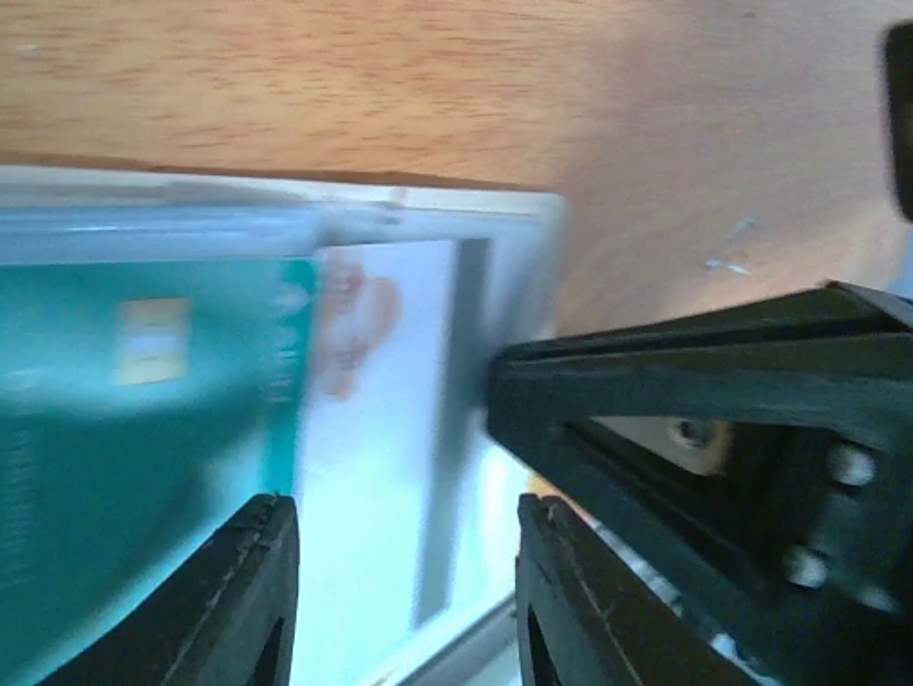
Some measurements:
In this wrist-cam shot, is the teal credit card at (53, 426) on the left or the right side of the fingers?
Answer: I'd say left.
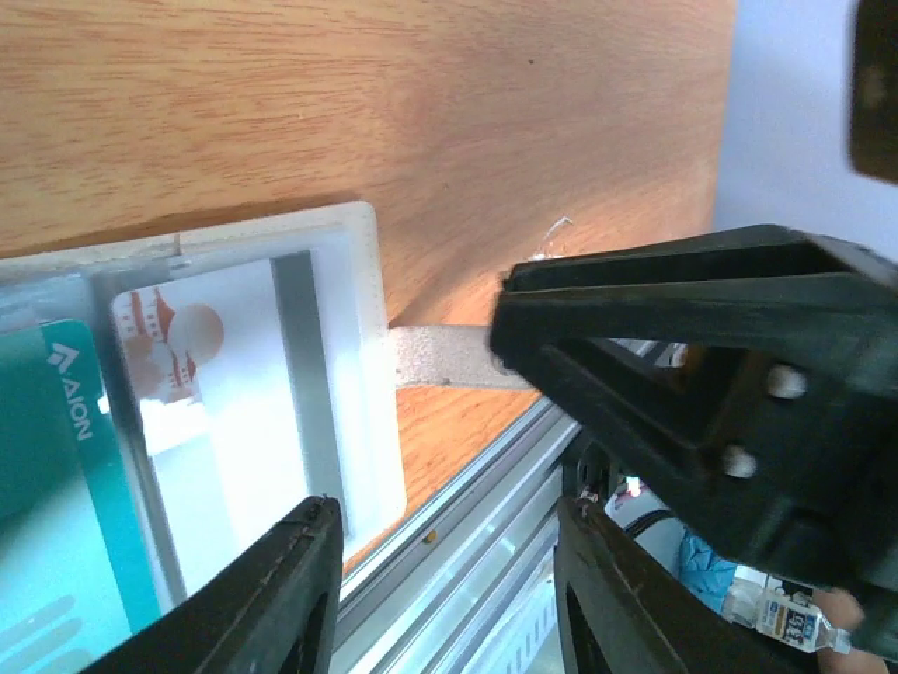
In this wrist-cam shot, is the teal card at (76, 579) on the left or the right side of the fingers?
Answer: I'd say left.
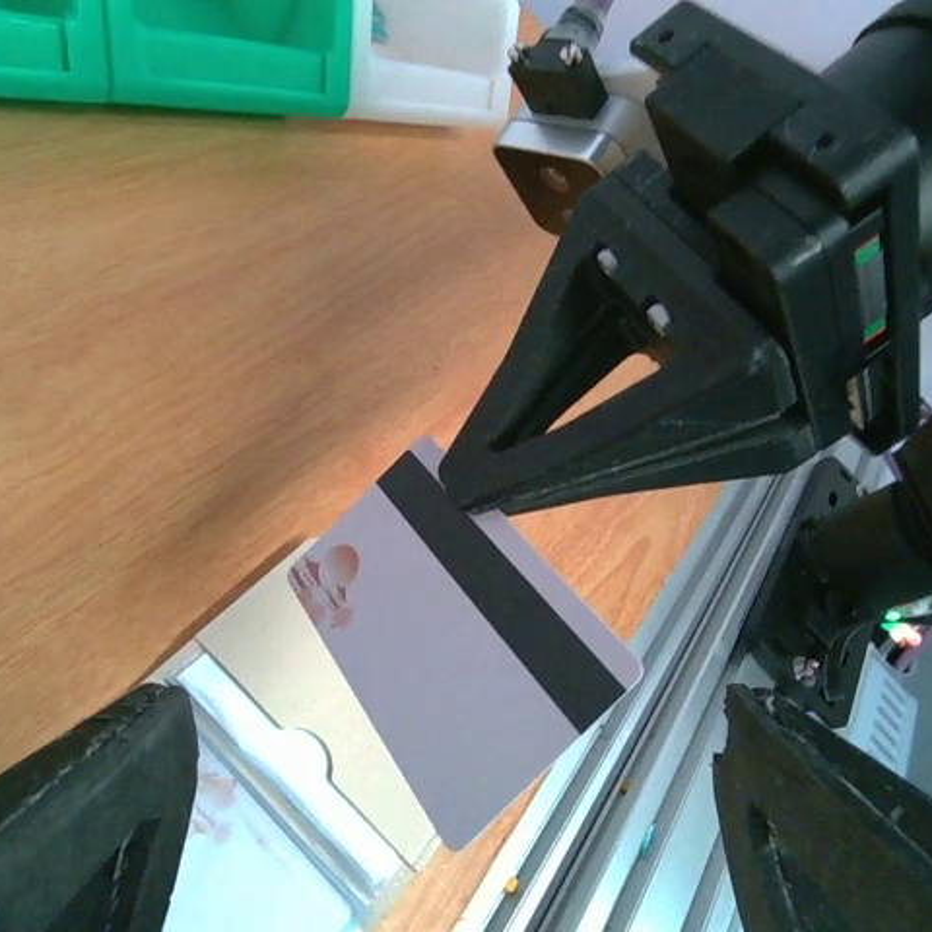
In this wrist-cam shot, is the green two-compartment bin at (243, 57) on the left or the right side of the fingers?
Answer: I'd say left.
